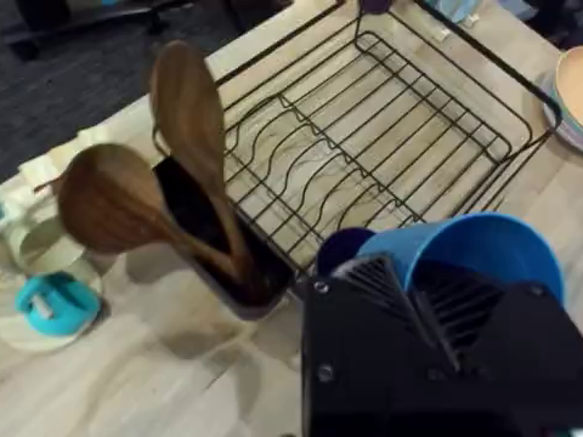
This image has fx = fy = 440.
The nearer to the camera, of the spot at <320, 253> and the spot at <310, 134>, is the spot at <320, 253>.
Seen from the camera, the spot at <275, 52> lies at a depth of 0.631 m.
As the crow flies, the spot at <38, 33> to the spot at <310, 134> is 1.416 m.
